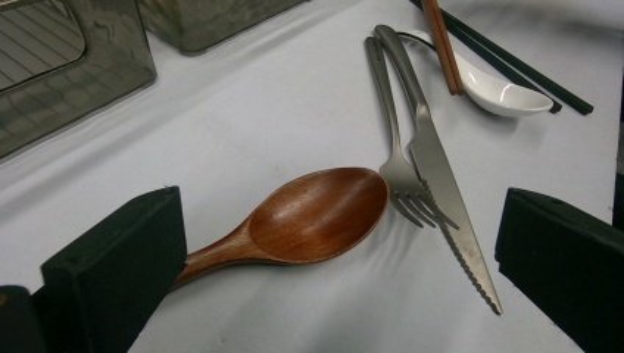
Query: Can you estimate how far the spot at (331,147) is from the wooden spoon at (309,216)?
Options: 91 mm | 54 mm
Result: 54 mm
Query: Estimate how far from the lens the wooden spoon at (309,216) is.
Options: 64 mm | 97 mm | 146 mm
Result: 146 mm
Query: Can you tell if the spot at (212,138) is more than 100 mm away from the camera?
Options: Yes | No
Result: Yes
